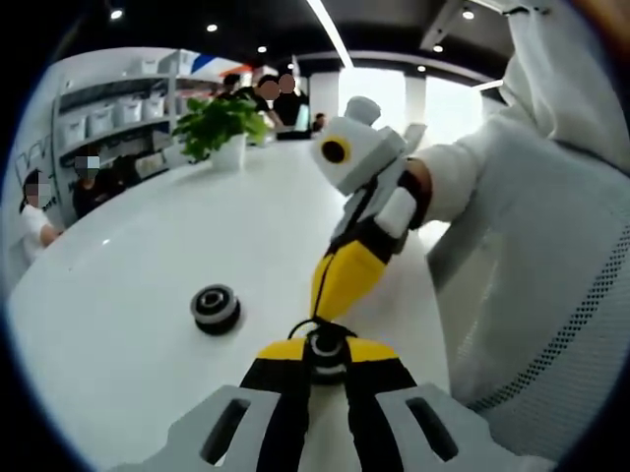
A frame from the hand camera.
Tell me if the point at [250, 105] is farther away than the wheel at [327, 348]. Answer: yep
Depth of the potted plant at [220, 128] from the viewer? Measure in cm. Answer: approx. 56.5 cm
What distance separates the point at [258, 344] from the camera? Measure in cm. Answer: approx. 13.7 cm
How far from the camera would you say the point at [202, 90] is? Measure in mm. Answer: approx. 2155 mm
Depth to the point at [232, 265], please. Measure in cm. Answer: approx. 21.9 cm
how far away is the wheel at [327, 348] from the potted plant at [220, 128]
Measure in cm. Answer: approx. 71.3 cm
